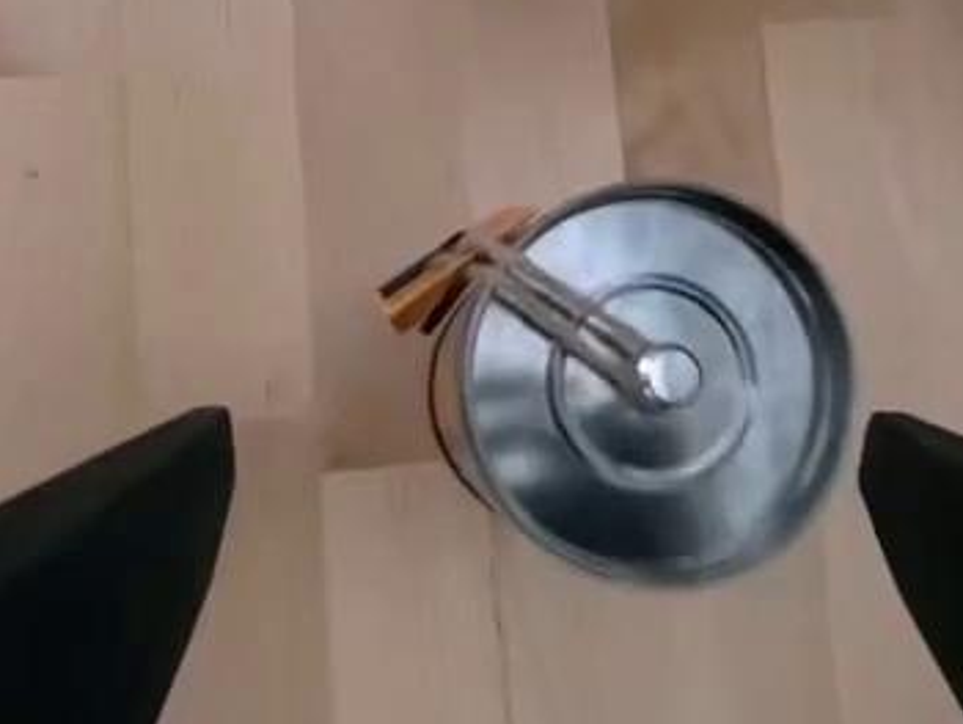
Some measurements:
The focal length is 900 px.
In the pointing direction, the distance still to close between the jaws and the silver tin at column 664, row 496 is 4 centimetres.
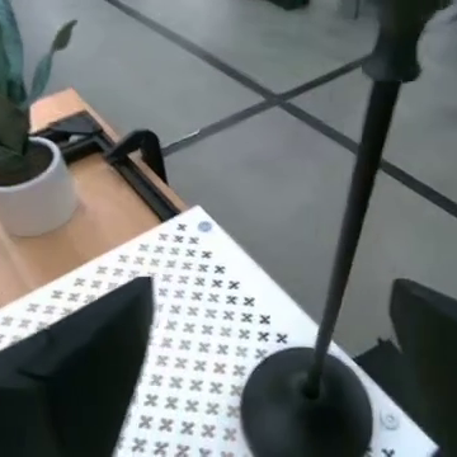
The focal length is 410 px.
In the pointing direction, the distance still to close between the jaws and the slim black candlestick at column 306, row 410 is 6 centimetres.
